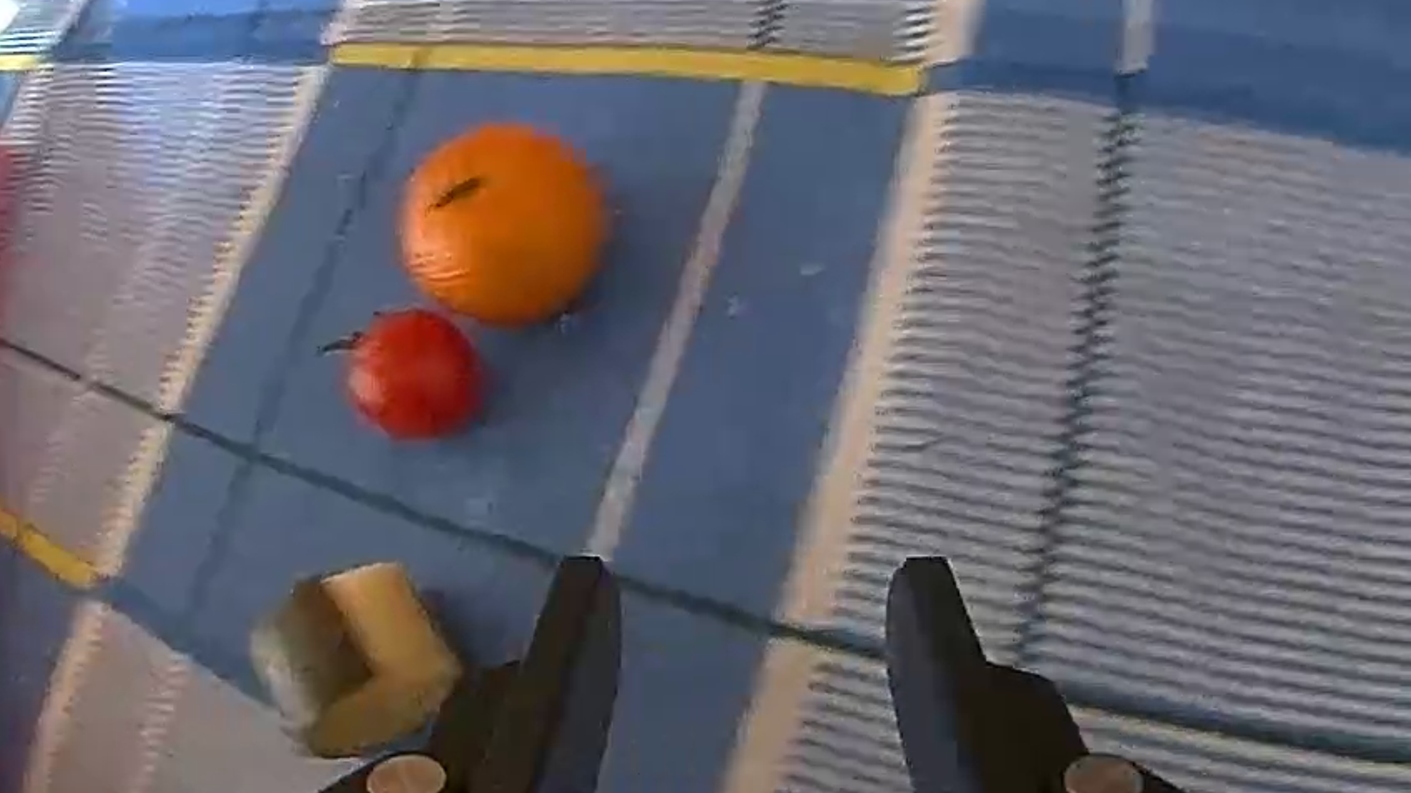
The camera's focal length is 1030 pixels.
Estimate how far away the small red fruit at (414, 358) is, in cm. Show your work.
Actual span ~ 2.6 cm
Edge pixels: (406, 309), (428, 442)
Span in the image = sqrt((428 - 406)**2 + (442 - 309)**2) = 135 px
Depth = focal length * actual span / span in the image = 1030 * 2.6 / 135 = 19.8 cm
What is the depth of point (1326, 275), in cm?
15.8
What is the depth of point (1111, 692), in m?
0.144
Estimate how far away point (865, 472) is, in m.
0.172
